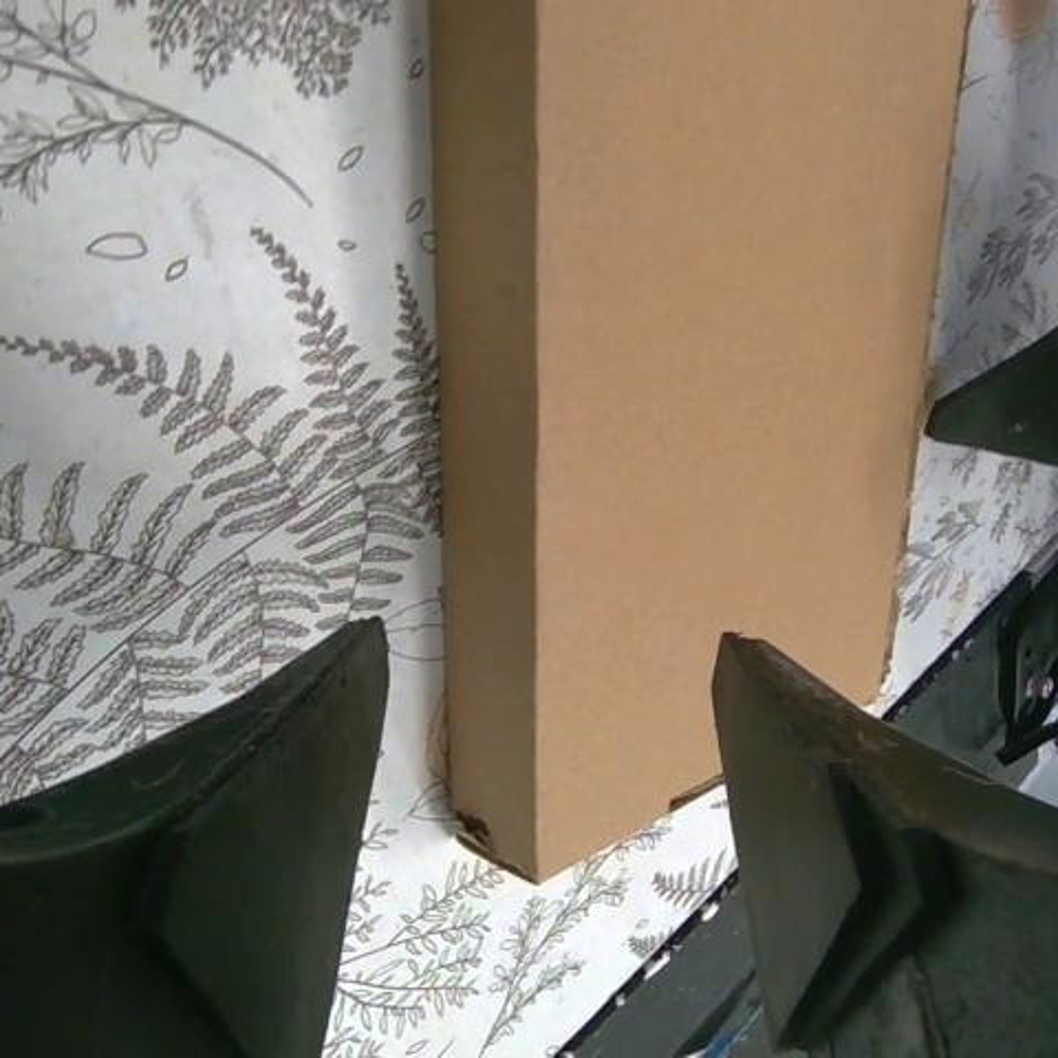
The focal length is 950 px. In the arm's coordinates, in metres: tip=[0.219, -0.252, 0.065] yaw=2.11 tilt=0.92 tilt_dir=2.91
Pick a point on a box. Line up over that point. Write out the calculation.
Box: at (691, 144)
Spot straight below the gripper: (368, 577)
Error right in the picture ≈ 0.052 m
Error up in the picture ≈ 0.082 m
Picture right, in the arm's axes = (cos(yaw), sin(yaw)) = (cos(2.11), sin(2.11)) = (-0.513, 0.858)
Picture up, in the arm's axes = (-sin(yaw), cos(yaw)) = (-0.858, -0.513)
Move = error right * picture right + error up * picture up = 0.052 * (-0.513, 0.858) + 0.082 * (-0.858, -0.513) = (-0.097, 0.003) m
Target = tip + move = (0.219, -0.252) + (-0.097, 0.003) = (0.122, -0.249) m
Length of the move = sqrt((-0.097)^2 + 0.003^2) = 0.097 m
Lined up before moving (within 0.02 m)? 0.097 >= 0.02, so no
